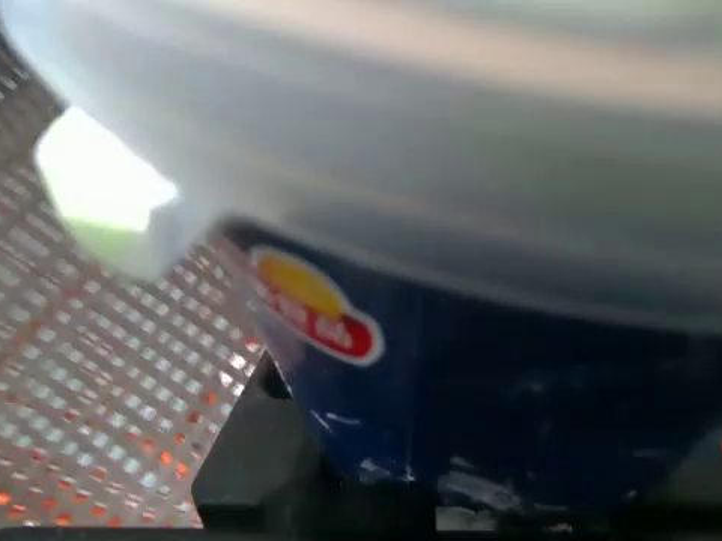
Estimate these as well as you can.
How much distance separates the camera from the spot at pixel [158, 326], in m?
Approximately 0.255 m
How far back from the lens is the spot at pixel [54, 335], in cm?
Approximately 26.1 cm
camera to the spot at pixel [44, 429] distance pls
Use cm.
Approximately 24.6 cm
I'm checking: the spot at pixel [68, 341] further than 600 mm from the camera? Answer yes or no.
No
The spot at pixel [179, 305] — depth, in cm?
Approximately 25.6 cm
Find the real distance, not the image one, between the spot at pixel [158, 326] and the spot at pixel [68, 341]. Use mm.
Approximately 47 mm
